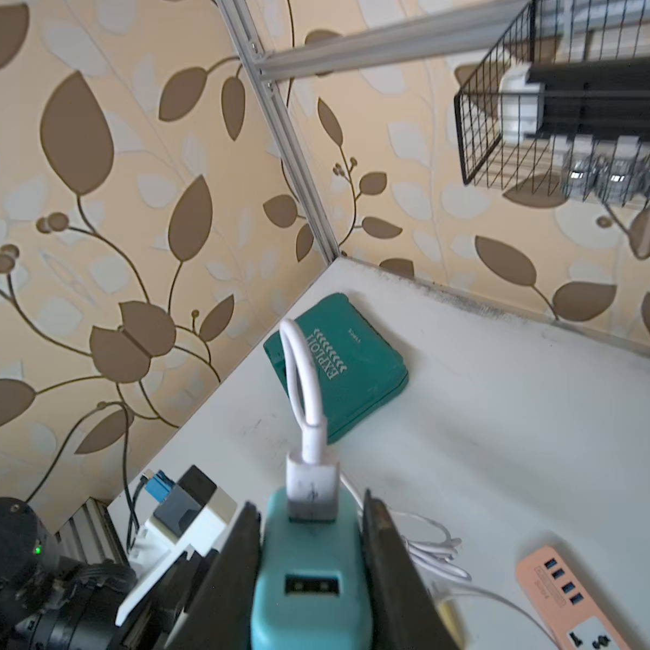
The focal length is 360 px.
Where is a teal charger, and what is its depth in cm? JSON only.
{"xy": [313, 608], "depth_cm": 6.9}
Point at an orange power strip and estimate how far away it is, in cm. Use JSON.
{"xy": [569, 608], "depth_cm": 35.7}
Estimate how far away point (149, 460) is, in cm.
78.0
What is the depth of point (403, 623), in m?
0.061
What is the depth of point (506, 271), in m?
0.602
